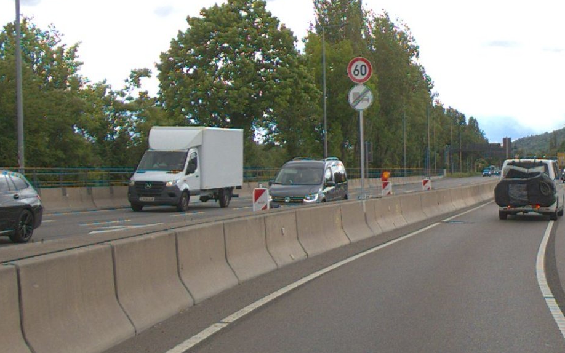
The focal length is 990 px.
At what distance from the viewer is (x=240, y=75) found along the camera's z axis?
66.1 m

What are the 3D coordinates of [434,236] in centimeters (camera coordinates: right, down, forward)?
(354, 134, 2306)

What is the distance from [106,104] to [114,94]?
841 millimetres

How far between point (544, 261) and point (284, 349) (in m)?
9.56

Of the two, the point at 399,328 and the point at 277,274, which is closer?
the point at 399,328

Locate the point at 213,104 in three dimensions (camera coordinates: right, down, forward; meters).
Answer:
(-4.09, -4.18, 61.12)

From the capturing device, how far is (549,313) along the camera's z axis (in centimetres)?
1077

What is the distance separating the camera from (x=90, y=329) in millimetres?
8352

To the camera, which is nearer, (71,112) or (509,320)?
(509,320)

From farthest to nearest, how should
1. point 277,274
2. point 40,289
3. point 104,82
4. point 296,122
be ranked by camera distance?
1. point 296,122
2. point 104,82
3. point 277,274
4. point 40,289

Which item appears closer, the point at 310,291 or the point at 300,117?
the point at 310,291

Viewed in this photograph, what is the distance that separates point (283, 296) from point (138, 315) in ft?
10.1

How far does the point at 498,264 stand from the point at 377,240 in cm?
508

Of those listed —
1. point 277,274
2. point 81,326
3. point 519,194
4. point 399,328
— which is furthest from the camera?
point 519,194

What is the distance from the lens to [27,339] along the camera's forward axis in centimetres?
728

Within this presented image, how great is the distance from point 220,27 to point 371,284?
51290mm

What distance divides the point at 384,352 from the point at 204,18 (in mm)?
58431

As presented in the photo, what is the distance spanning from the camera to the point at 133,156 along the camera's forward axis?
51467 millimetres

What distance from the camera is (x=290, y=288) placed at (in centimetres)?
1285

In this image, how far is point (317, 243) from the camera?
1810 cm

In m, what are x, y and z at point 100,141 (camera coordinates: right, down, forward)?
(-9.09, -1.69, 51.57)

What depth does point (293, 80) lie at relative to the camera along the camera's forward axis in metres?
62.3

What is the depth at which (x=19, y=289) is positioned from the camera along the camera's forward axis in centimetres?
727
